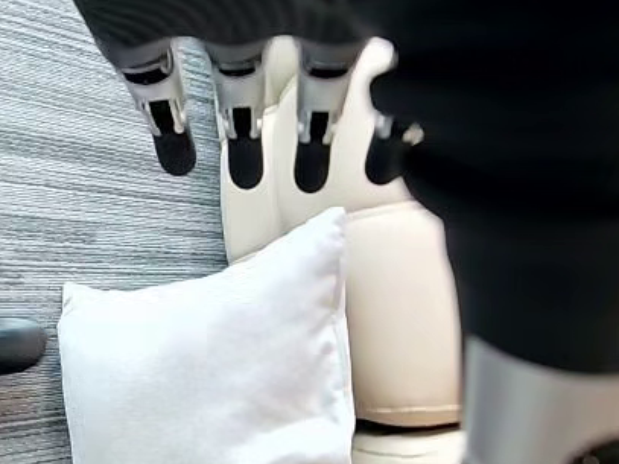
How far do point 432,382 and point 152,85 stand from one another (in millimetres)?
381

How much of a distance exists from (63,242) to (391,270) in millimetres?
430

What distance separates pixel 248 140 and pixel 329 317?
9.72 inches

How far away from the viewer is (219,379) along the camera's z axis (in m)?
0.406

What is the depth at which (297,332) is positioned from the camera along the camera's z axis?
1.294 ft

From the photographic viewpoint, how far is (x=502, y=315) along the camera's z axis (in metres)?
0.059

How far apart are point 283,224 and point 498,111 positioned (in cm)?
56.2

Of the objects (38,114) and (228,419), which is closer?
(228,419)

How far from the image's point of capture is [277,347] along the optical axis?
394 millimetres

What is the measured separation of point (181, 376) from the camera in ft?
1.409

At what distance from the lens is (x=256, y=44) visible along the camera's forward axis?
0.299 ft

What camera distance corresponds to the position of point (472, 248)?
60 millimetres

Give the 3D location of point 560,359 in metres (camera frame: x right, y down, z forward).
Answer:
(0.030, 0.015, 0.056)

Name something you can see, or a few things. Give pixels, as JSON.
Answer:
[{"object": "white cushion", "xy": [213, 444]}]

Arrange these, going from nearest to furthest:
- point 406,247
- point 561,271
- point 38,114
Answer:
point 561,271 → point 406,247 → point 38,114

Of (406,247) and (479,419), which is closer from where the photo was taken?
(479,419)

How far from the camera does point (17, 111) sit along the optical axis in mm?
626

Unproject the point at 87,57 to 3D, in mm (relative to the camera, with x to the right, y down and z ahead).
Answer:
(-313, -245, 692)
